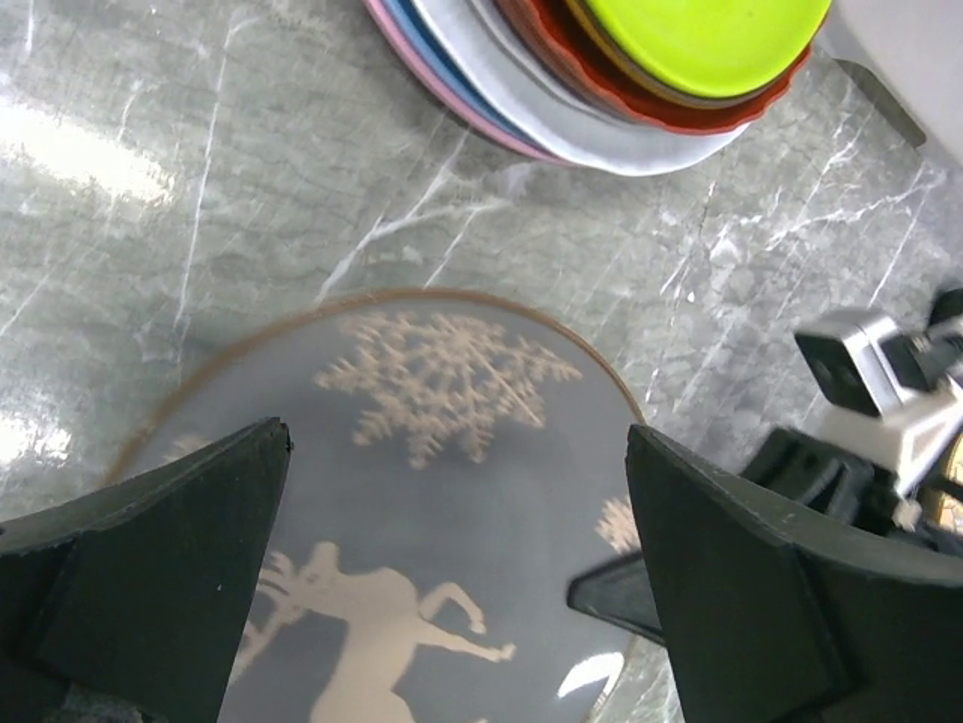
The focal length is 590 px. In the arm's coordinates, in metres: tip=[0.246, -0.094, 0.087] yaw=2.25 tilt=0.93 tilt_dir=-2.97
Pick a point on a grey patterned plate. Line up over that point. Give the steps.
Grey patterned plate: at (456, 481)
Going straight down, the gripper lands at: (373, 403)
Offset right in the image ≈ 0.032 m
Offset up in the image ≈ -0.031 m
Image right, in the arm's axes = (cos(yaw), sin(yaw)) = (cos(2.25), sin(2.25)) = (-0.628, 0.778)
Image up, in the arm's axes = (-sin(yaw), cos(yaw)) = (-0.778, -0.628)
Move = offset right * image right + offset up * image up = 0.032 * (-0.628, 0.778) + (-0.031) * (-0.778, -0.628) = (0.004, 0.044) m
Target = tip + move = (0.246, -0.094) + (0.004, 0.044) = (0.250, -0.050) m
Length of the move = sqrt(0.004^2 + 0.044^2) = 0.044 m
Lined up before moving (within 0.02 m)? 0.044 >= 0.02, so no
